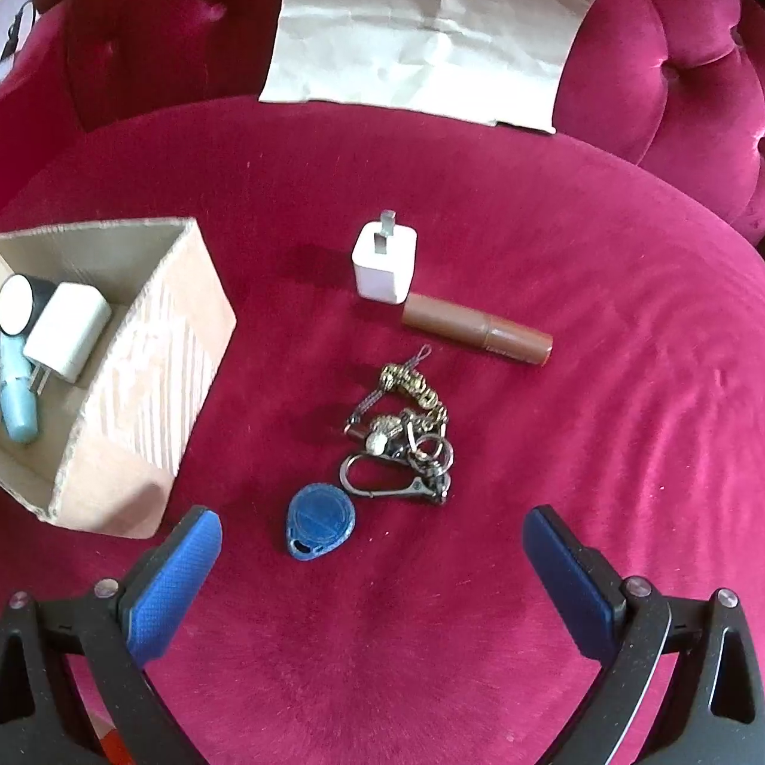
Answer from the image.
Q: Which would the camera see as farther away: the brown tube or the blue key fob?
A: brown tube
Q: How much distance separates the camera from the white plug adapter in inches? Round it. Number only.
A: 6
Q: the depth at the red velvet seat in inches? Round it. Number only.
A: 6
